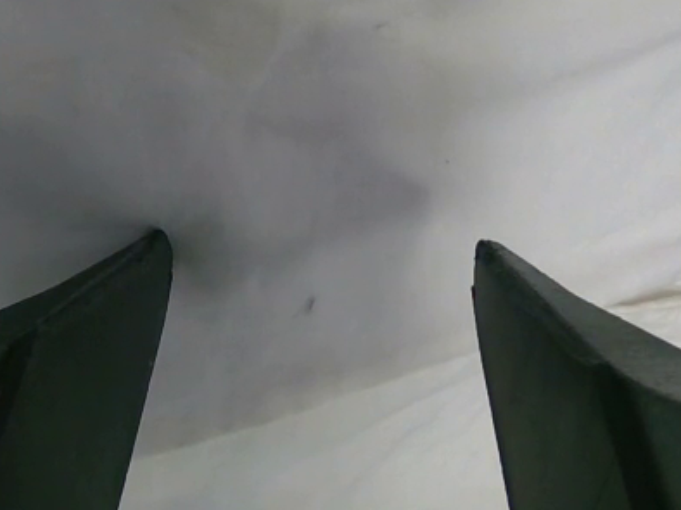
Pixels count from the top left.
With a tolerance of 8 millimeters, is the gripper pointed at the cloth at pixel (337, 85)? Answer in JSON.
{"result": false}
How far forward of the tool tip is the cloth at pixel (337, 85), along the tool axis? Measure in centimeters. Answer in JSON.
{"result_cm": 3.2}
